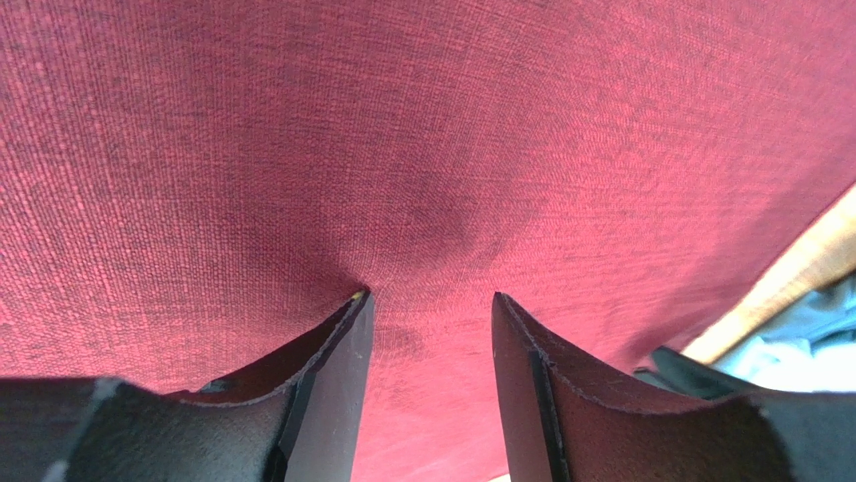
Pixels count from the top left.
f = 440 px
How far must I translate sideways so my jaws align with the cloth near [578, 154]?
2.0 inches to the right.

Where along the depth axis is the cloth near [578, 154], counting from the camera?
5.9 inches.

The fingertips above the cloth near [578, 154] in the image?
No.

